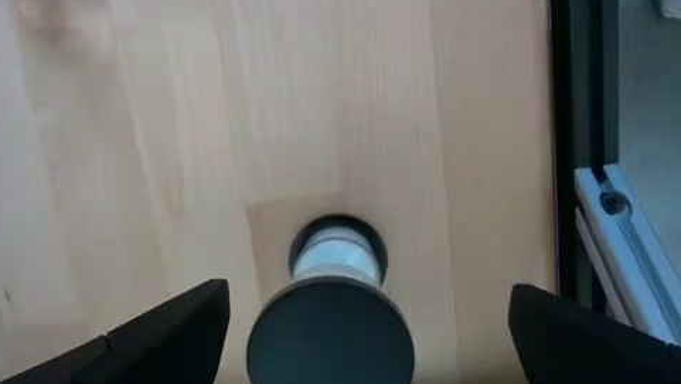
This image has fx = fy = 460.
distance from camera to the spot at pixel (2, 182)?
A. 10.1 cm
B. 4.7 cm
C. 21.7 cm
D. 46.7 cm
C
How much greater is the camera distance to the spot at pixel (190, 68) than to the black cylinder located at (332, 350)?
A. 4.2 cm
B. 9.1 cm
B
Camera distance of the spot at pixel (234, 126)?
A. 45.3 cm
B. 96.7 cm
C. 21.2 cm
C
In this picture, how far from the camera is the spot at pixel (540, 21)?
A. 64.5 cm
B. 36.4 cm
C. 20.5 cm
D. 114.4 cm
C
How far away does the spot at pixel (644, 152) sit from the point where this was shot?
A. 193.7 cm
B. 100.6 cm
B
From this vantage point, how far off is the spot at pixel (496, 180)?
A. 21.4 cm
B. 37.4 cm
A
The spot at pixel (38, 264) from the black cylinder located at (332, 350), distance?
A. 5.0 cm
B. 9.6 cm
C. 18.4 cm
C
